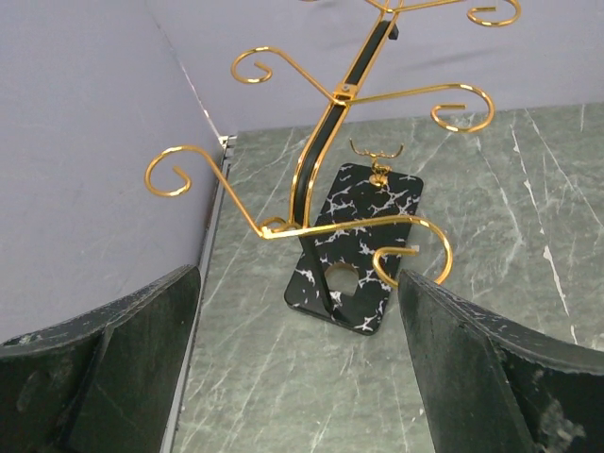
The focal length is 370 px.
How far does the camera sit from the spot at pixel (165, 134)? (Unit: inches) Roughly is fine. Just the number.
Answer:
22
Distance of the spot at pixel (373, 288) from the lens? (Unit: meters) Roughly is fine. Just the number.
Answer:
0.51
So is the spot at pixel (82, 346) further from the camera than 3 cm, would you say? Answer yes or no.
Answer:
yes
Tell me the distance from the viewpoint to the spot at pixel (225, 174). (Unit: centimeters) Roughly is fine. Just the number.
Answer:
71
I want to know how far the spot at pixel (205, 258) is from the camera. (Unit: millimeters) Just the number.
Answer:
614
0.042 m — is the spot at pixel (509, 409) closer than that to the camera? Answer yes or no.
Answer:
no
